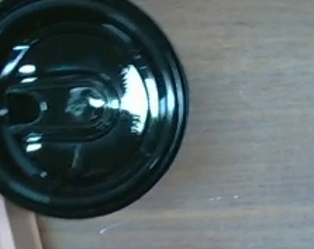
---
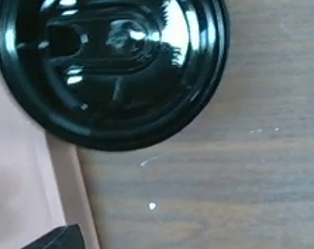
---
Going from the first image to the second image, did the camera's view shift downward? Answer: Yes.
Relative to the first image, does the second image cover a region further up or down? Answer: Down.
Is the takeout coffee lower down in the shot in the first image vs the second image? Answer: Yes.
